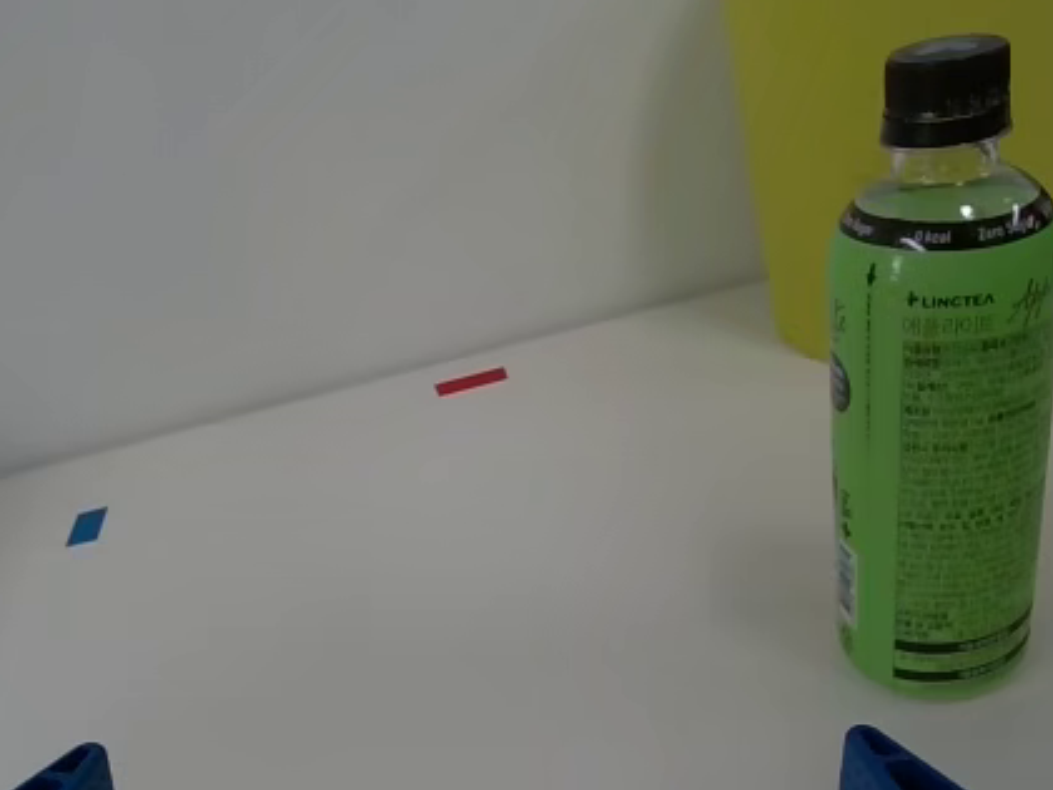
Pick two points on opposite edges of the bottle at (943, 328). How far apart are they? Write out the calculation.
True span ≈ 20.3 cm
Opposite edges: (924, 693), (960, 37)
Span in pixels = √((960 − 924)² + (693 − 37)²) = 657 px
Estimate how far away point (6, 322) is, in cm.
61.3
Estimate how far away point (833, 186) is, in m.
0.483
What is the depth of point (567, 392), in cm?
58.9
